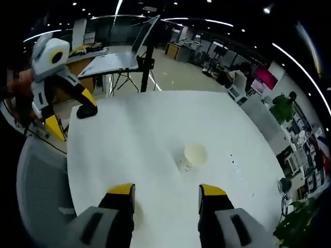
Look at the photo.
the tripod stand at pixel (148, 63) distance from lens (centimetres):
50
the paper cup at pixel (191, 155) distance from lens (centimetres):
28
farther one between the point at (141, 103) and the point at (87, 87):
point at (87, 87)
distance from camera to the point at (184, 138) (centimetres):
41
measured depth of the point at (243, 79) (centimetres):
132
